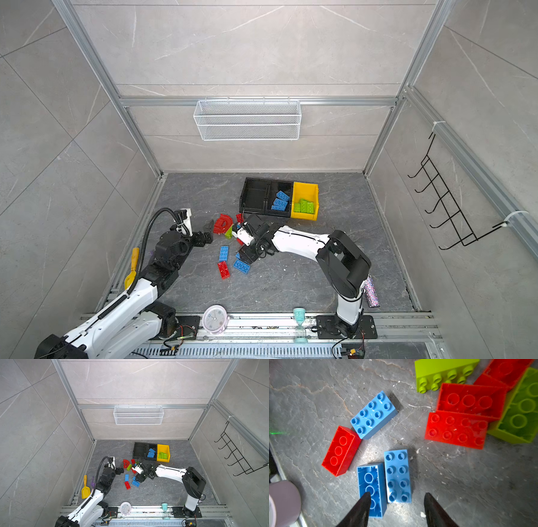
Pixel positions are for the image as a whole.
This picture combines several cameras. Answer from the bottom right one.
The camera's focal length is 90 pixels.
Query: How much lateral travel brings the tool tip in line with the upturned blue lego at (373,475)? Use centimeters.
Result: Close to 3.2 cm left.
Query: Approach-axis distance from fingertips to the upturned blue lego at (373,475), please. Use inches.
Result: I'd say 1.4 in.
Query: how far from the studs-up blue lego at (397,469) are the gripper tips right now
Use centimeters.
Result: I'd put it at 3.3 cm.
